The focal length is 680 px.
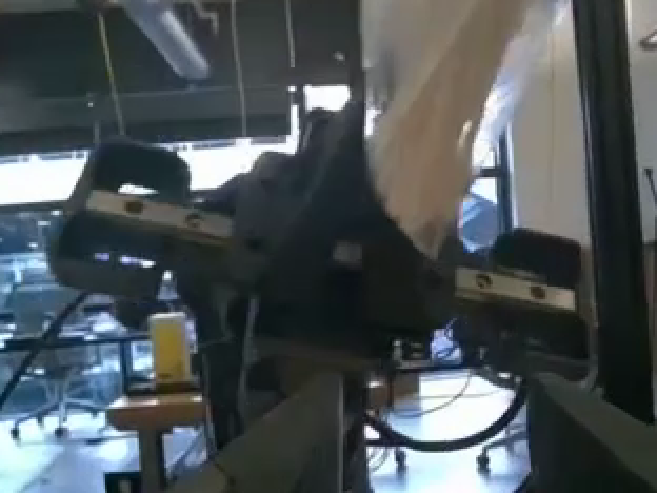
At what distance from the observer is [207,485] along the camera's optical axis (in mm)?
67

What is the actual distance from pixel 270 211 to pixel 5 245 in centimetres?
472.1

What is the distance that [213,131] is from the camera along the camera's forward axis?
443.7cm

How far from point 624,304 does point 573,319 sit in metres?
0.381

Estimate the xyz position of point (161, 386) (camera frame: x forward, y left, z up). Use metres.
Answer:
(2.034, 0.489, -0.414)

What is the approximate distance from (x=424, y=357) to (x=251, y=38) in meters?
4.480

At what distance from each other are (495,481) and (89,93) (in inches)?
132.70

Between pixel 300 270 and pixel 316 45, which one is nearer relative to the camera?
pixel 300 270

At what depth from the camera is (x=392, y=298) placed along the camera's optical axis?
203 millimetres

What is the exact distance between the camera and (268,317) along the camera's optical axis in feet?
0.719

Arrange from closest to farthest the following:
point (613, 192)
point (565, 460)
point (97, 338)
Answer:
1. point (565, 460)
2. point (613, 192)
3. point (97, 338)

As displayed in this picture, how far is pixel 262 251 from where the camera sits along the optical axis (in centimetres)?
21.9

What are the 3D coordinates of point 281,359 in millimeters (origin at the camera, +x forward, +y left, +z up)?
(229, 15, -38)

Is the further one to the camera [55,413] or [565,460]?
[55,413]

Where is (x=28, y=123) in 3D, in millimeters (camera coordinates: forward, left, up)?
(4493, 1879, 770)

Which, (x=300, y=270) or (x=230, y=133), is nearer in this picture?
(x=300, y=270)

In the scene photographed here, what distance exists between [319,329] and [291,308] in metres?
0.013

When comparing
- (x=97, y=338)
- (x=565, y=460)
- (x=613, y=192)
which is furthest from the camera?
(x=97, y=338)

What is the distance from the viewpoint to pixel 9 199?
449.4 cm

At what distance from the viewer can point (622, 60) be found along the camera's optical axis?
0.578 metres

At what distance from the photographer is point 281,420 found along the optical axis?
85 millimetres

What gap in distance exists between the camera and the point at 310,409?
0.088m

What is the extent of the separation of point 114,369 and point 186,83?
185.3 cm
